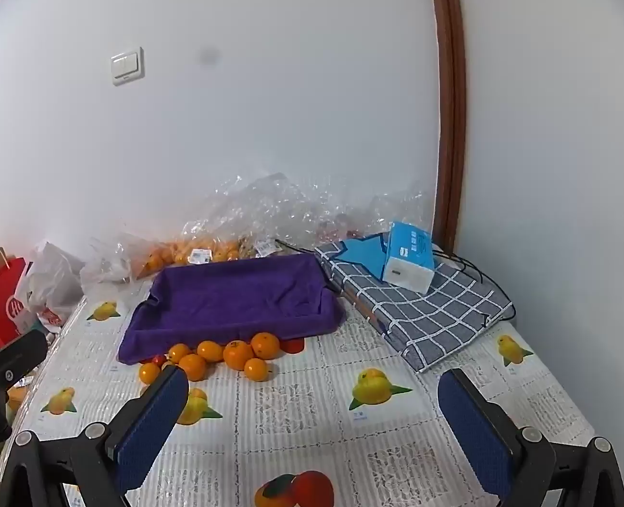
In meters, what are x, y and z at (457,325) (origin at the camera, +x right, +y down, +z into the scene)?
(0.231, 0.109, 0.419)

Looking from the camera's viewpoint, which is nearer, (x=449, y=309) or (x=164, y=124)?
(x=449, y=309)

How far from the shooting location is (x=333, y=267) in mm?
536

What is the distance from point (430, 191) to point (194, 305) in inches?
26.12

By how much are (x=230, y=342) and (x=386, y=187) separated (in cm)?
56.0

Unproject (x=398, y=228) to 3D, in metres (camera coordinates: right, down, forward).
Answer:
(0.176, -0.054, 0.584)

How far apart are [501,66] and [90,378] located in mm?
991

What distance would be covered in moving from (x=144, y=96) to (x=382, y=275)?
680mm

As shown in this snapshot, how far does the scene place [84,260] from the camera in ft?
2.298

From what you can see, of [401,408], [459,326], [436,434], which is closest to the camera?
[436,434]

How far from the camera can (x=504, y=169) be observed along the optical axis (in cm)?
54.0

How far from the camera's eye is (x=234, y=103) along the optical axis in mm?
611

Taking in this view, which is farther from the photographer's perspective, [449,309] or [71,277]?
[71,277]

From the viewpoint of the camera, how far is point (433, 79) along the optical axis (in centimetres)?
63.2

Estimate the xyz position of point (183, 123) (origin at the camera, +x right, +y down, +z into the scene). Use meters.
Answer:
(-0.302, -0.316, 0.609)

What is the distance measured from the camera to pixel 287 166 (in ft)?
2.289

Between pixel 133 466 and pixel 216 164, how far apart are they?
69.4cm

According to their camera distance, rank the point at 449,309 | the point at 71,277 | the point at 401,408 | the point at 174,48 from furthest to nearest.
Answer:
1. the point at 71,277
2. the point at 174,48
3. the point at 449,309
4. the point at 401,408

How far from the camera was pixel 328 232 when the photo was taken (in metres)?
0.687

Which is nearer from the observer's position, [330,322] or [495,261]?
[330,322]

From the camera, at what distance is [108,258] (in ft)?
1.663

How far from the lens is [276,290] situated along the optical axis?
21.44 inches

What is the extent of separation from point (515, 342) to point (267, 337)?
0.403 m
